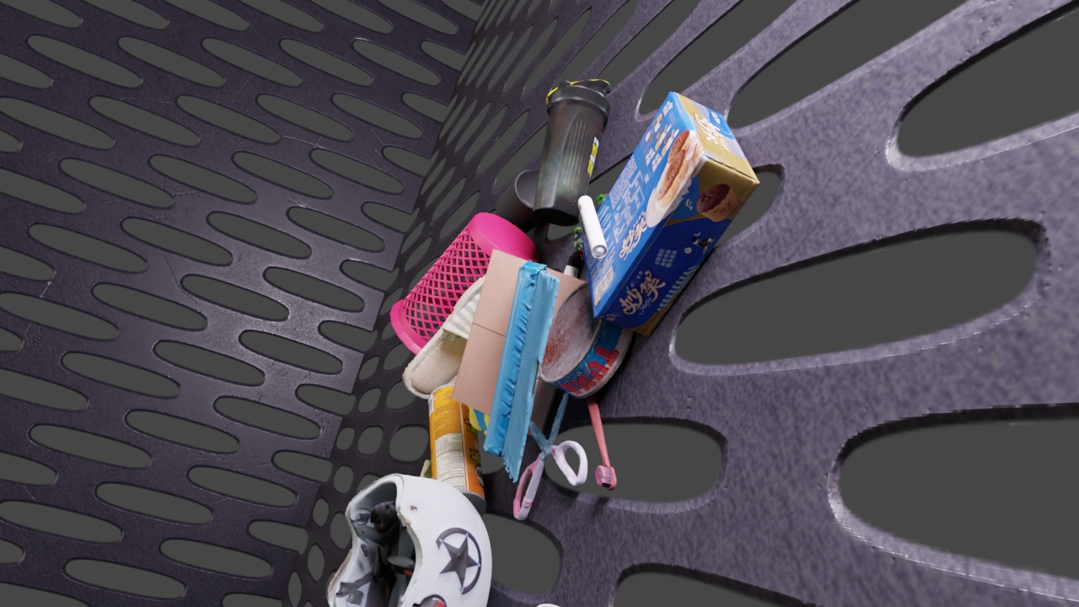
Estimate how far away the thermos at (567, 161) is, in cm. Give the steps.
Opposite edges: (581, 80), (564, 225)
Physical size across the view ≈ 22.1 cm
Apparent size = √((581 - 564)² + (225 - 80)²) = 146 px
Focal length ≈ 770 px
Distance from the camera = focal length × physical size / apparent size = 770 × 22.1 / 146 = 116.6 cm
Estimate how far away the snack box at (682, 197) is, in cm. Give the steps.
Opposite edges: (723, 116), (597, 319)
Physical size across the view ≈ 24.9 cm
Apparent size = √((723 - 597)² + (319 - 116)²) = 239 px
Distance from the camera = focal length × physical size / apparent size = 770 × 24.9 / 239 = 80.2 cm
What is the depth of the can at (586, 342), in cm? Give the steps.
Opposite edges: (585, 282), (585, 398)
Physical size across the view ≈ 13.3 cm
Apparent size = 398 - 282 = 116 px
Distance from the camera = focal length × physical size / apparent size = 770 × 13.3 / 116 = 88.3 cm
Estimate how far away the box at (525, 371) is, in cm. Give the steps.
Opposite edges: (544, 266), (505, 468)
Physical size across the view ≈ 23.9 cm
Apparent size = √((544 - 505)² + (468 - 266)²) = 206 px
Distance from the camera = focal length × physical size / apparent size = 770 × 23.9 / 206 = 89.3 cm
